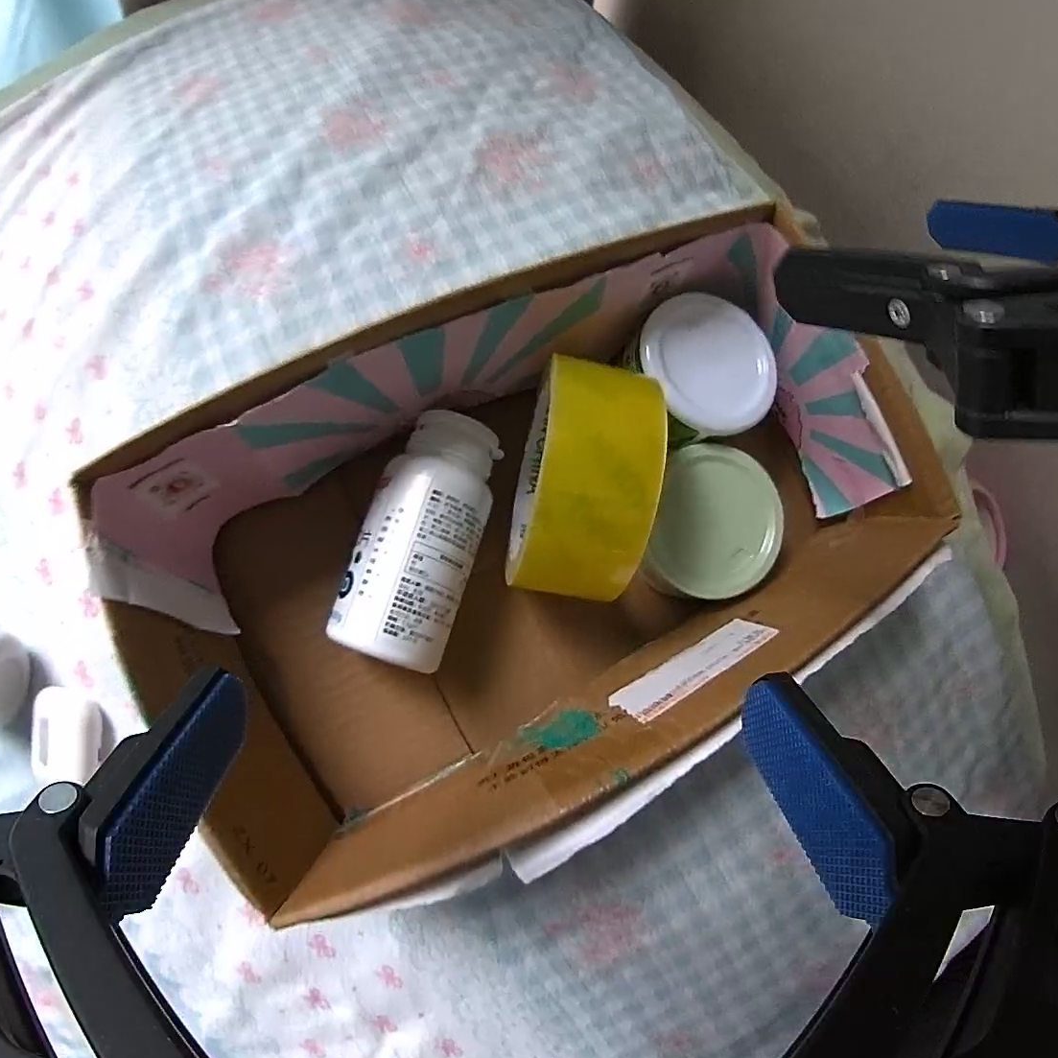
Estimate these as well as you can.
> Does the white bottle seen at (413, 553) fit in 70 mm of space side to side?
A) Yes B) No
A) Yes
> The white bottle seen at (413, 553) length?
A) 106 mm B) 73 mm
A) 106 mm
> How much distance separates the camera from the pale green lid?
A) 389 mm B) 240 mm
B) 240 mm
